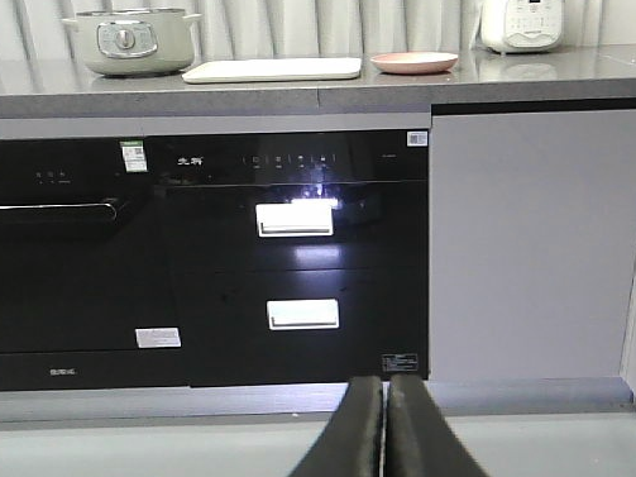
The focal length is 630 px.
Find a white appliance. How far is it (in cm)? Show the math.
Pixel: (522, 13)
Endpoints: (481, 17), (563, 17)
Size in the image = 563 - 481 = 82 px
Actual size ~ 21.1 cm
Distance = focal length * actual size / size in the image = 630 * 21.1 / 82 = 162.1 cm
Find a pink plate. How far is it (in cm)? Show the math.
Pixel: (405, 63)
Endpoints: (374, 63), (454, 63)
Size in the image = 454 - 374 = 80 px
Actual size ~ 17.2 cm
Distance = focal length * actual size / size in the image = 630 * 17.2 / 80 = 135.4 cm
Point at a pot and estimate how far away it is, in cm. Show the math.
Pixel: (147, 39)
Endpoints: (74, 44), (190, 40)
Size in the image = sqrt((190 - 74)**2 + (44 - 40)**2) = 116 px
Actual size ~ 25.1 cm
Distance = focal length * actual size / size in the image = 630 * 25.1 / 116 = 136.3 cm
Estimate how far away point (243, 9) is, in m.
1.784
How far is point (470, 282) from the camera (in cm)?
143.6
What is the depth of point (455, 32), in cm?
179.7
